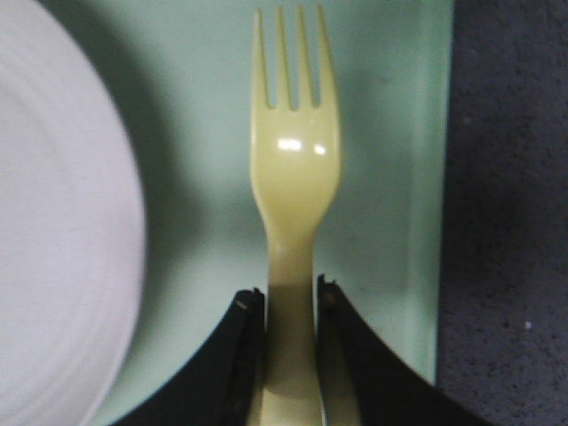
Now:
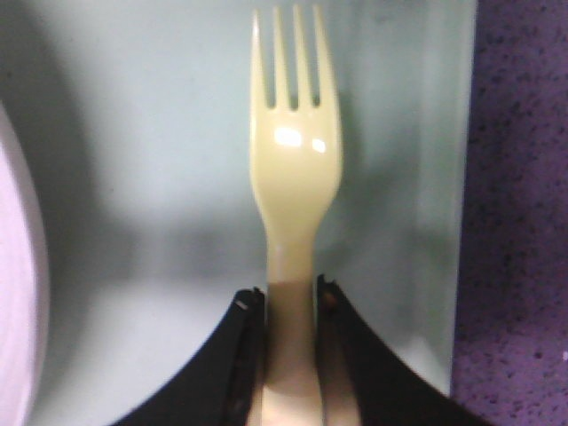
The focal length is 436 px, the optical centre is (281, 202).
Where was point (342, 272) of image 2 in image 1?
[353, 260]
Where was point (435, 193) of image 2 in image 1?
[422, 199]
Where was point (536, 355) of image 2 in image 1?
[504, 325]
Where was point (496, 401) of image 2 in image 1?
[475, 363]
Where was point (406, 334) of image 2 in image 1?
[403, 308]
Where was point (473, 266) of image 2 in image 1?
[453, 255]
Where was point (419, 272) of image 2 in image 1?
[411, 259]
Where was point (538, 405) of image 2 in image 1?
[508, 366]
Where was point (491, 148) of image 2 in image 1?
[462, 166]
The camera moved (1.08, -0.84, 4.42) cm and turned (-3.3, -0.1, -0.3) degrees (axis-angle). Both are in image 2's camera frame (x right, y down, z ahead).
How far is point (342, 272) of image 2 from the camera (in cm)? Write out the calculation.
In image 1: (353, 260)
Lens distortion: small
Corrected for the turn = (353, 260) rotated by (3.3, 0.1, 0.3) degrees = (353, 235)
Disparity in y = 235 - 272 = -37 px
Pixels from centre = 235 - 202 = 33 px
Depth = (focal length * move down - pixels from centre * move ahead) / disparity = (436 * (-0.84) - 33 * 4.42) / (-37) = (-366.24 - 145.86) / (-37) = -512.1 / (-37) = 13.8 cm
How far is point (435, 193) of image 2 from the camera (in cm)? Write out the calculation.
In image 1: (422, 199)
Lens distortion: small
Corrected for the turn = (422, 199) rotated by (3.3, 0.1, 0.3) degrees = (423, 175)
Disparity in y = 175 - 193 = -18 px
Pixels from centre = 175 - 202 = -27 px
Depth = (focal length * move down - pixels from centre * move ahead) / disparity = (436 * (-0.84) - (-27) * 4.42) / (-18) = (-366.24 - (-119.34)) / (-18) = -246.9 / (-18) = 13.7 cm
